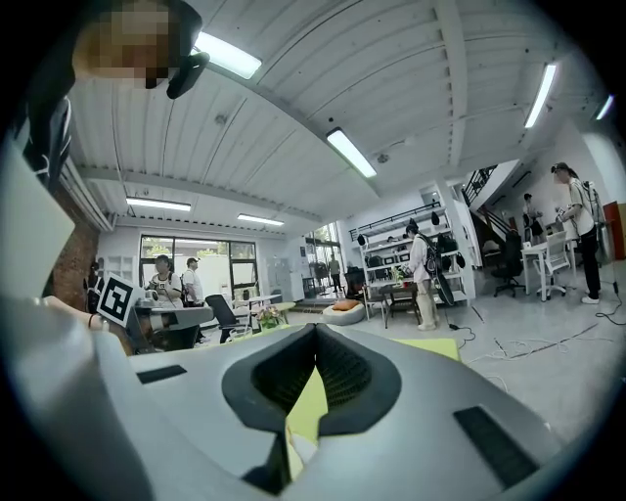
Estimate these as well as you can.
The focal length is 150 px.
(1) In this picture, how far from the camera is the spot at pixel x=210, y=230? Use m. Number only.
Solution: 3.83
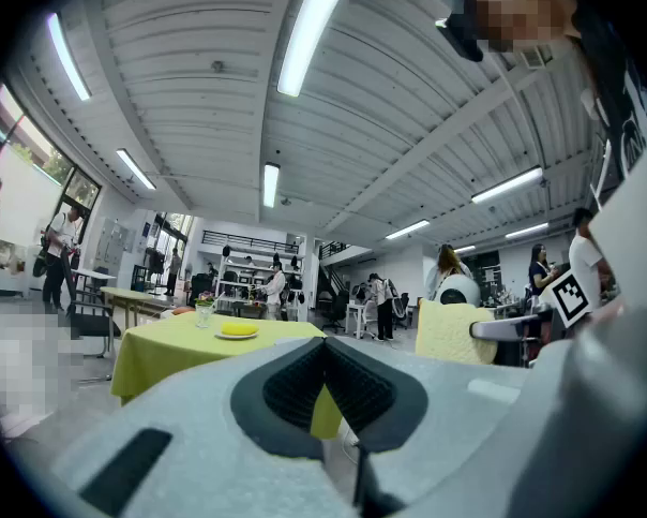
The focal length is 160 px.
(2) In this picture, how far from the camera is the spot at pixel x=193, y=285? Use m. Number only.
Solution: 3.22
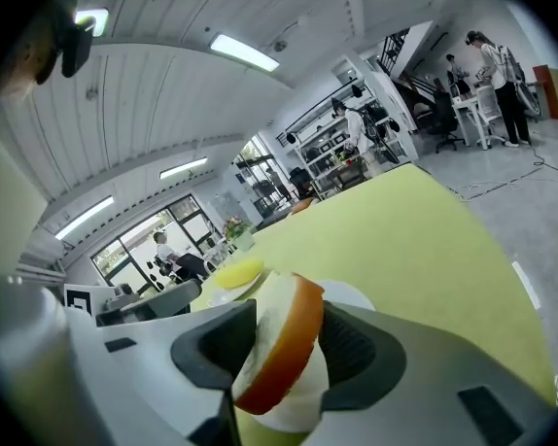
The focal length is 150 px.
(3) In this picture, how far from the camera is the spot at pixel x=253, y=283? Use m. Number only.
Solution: 0.27
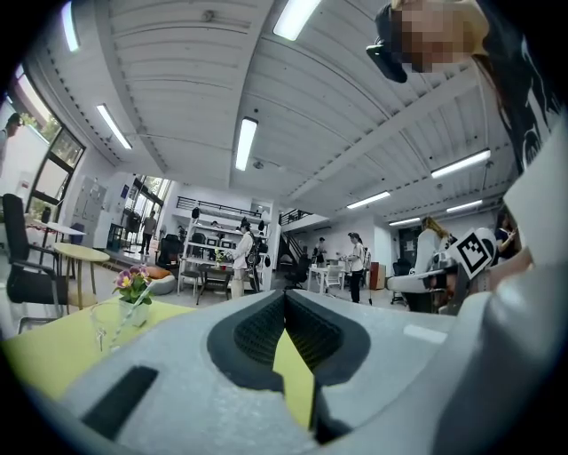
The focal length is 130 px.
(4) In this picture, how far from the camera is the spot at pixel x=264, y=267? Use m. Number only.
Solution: 3.48
